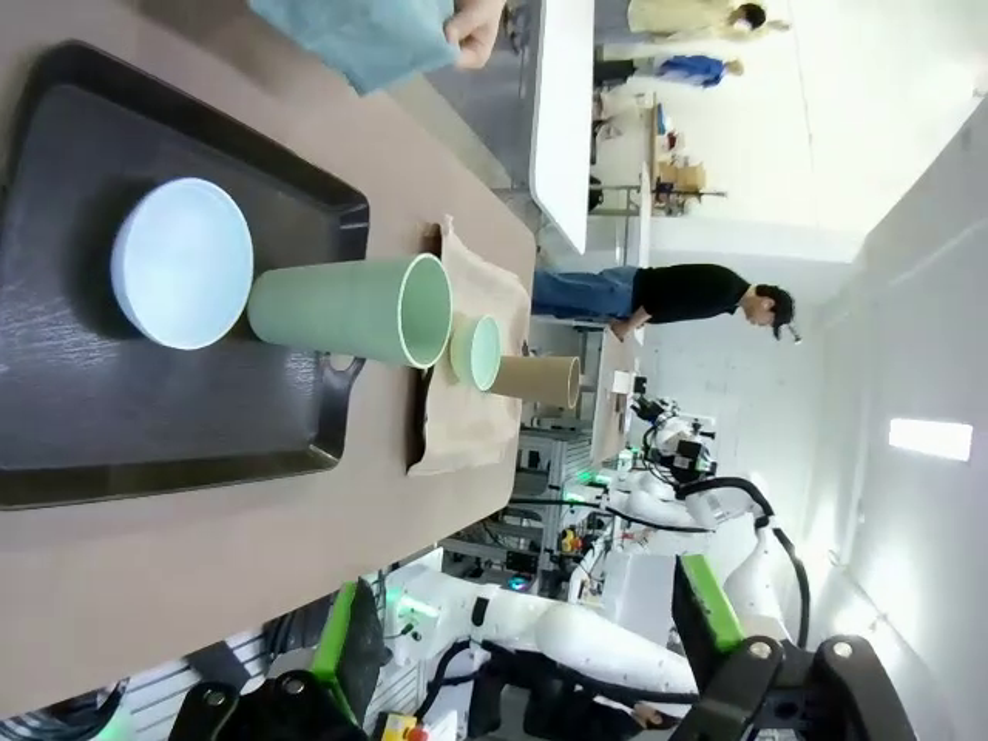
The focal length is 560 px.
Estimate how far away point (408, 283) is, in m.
0.463
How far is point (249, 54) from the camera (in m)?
0.425
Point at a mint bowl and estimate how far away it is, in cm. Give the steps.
Location: (476, 352)
Endpoints: (474, 318), (474, 388)
Size in the image = 388 - 318 = 70 px
Real size ~ 10.5 cm
Distance = focal length * real size / size in the image = 560 * 10.5 / 70 = 84.0 cm
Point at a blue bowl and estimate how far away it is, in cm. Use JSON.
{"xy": [182, 263], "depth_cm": 35.4}
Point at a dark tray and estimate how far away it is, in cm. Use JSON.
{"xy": [62, 417], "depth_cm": 30.1}
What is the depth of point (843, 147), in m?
3.539
